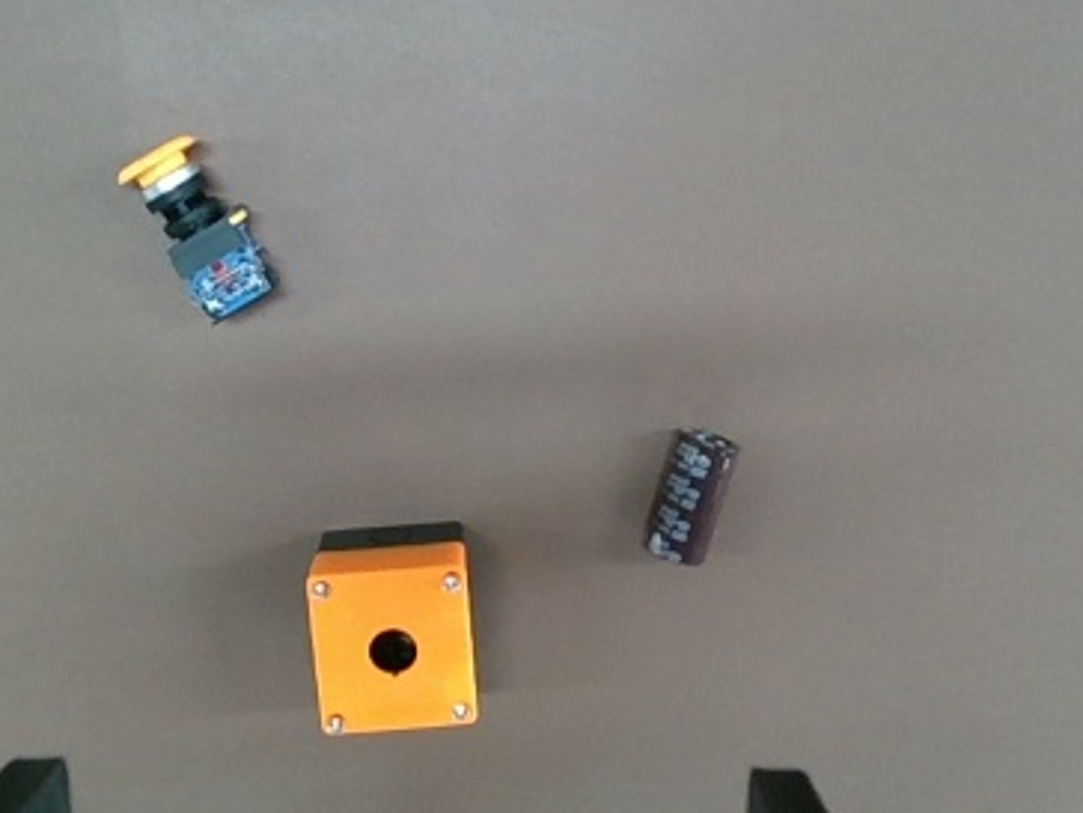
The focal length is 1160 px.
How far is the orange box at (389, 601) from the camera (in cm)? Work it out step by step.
Actual size ≈ 9.2 cm
Edge pixels: (384, 529), (398, 728)
Apparent size = √((398 − 384)² + (728 − 529)²) = 199 px
Depth = focal length × actual size / apparent size = 1160 × 9.2 / 199 = 53.6 cm
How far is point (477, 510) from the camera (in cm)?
57.4
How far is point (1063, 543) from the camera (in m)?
0.591
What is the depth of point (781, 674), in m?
0.599
